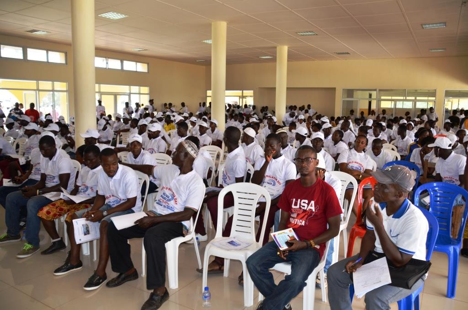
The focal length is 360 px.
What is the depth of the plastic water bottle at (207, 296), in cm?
299.2
